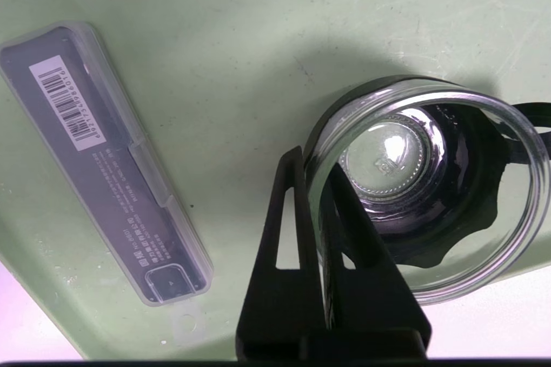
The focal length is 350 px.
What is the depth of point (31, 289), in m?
0.17
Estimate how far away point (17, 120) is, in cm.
14.6
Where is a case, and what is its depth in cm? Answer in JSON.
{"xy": [101, 161], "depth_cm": 13.8}
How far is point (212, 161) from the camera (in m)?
0.15
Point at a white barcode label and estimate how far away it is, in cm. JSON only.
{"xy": [67, 103], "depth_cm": 12.9}
